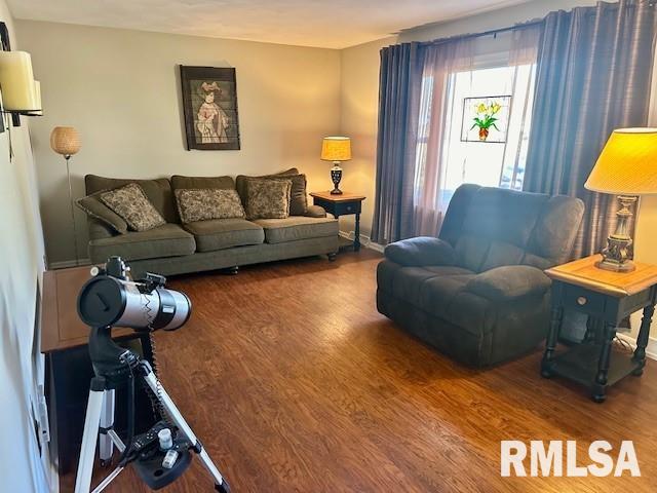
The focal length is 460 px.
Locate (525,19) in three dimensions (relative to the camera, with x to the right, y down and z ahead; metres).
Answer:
(1.44, -1.66, 3.36)

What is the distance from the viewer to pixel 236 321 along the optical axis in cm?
332

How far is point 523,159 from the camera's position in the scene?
11.2ft

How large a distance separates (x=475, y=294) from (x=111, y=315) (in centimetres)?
202

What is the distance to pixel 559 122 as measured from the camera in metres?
3.03

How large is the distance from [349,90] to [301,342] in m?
3.47

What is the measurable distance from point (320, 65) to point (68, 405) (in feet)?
14.8

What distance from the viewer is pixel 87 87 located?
14.1 feet

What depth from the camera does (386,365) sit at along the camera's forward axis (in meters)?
2.74

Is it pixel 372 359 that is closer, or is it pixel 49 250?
pixel 372 359

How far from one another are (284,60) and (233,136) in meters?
1.05

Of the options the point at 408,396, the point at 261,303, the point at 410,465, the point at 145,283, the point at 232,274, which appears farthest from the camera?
the point at 232,274

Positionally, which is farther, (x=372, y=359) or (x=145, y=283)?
(x=372, y=359)

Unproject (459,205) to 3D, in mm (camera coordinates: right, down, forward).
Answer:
(978, -303, 3436)

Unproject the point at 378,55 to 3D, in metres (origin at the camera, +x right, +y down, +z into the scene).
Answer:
(0.53, -2.01, 4.86)

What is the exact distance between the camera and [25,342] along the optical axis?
172 cm

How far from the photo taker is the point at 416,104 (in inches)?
171

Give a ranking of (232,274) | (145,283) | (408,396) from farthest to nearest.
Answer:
(232,274)
(408,396)
(145,283)

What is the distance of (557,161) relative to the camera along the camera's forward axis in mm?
3059

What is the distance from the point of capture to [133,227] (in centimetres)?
406

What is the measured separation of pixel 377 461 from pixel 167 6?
11.1ft

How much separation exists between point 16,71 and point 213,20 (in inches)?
95.8

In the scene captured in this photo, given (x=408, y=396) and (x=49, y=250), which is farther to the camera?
(x=49, y=250)
